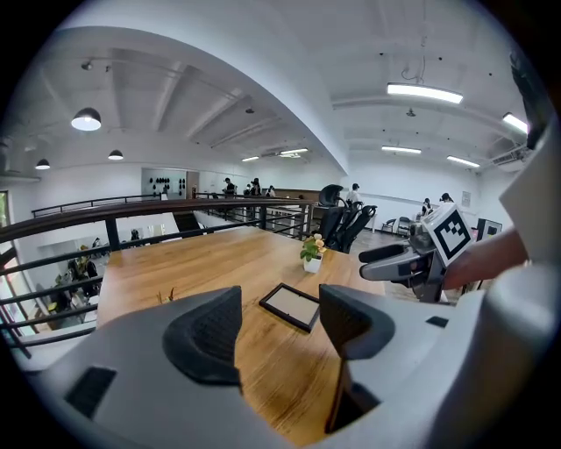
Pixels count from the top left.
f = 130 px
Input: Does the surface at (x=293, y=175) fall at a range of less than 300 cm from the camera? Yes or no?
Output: No
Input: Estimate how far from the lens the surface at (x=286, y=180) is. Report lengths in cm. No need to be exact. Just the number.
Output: 583
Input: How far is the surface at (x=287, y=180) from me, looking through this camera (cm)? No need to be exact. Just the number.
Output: 581
